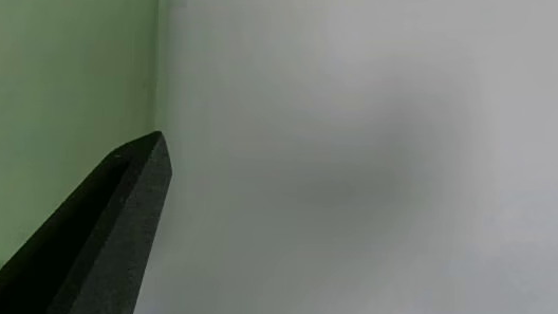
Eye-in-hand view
How far is point (326, 110) from where the picture was taken in inches?
=> 10.7 inches
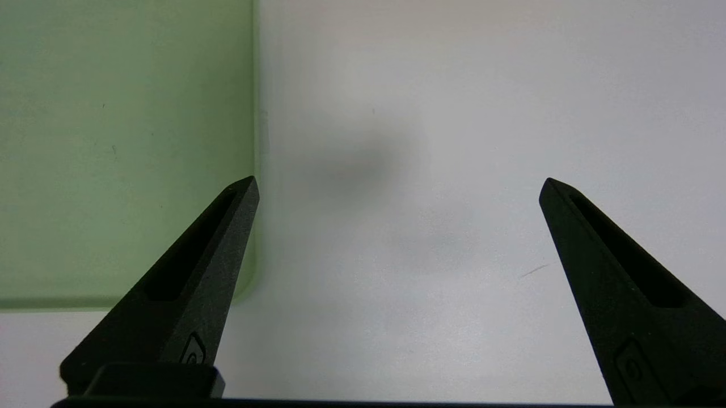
How far is point (568, 179) from where the picture was taken in inches?
=> 10.7 inches
